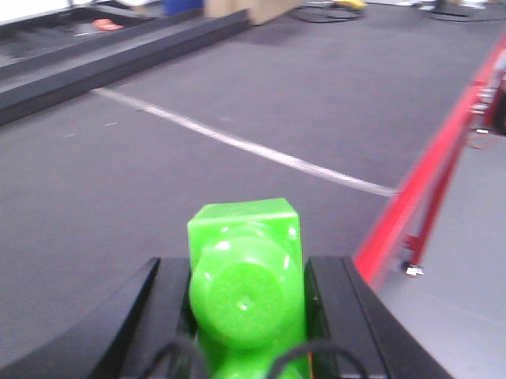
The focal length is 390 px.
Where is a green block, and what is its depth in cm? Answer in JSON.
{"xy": [244, 236], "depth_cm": 10.6}
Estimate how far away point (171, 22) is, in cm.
171.4
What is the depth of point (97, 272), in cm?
57.2
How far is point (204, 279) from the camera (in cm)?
10.0
